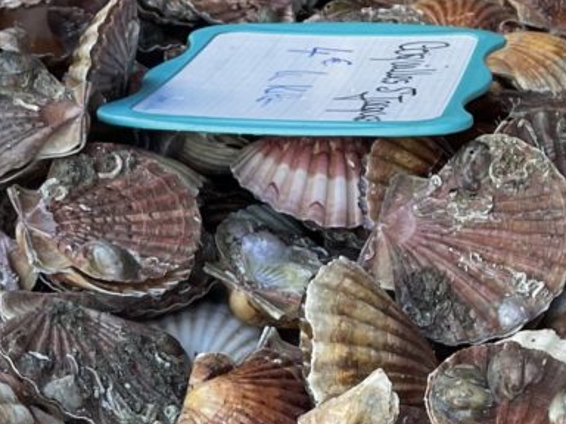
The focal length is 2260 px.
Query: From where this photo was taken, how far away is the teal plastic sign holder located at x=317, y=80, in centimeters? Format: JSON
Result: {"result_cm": 108.3}
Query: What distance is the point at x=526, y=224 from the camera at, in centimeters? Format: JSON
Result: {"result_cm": 102.1}
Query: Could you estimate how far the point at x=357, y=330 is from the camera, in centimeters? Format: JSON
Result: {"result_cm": 98.4}
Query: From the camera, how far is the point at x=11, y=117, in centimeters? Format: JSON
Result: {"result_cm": 104.5}
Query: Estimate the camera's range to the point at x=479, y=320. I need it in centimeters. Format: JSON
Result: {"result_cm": 100.2}
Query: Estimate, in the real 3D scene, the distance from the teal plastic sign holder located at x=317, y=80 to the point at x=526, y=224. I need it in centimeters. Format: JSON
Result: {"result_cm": 13.2}
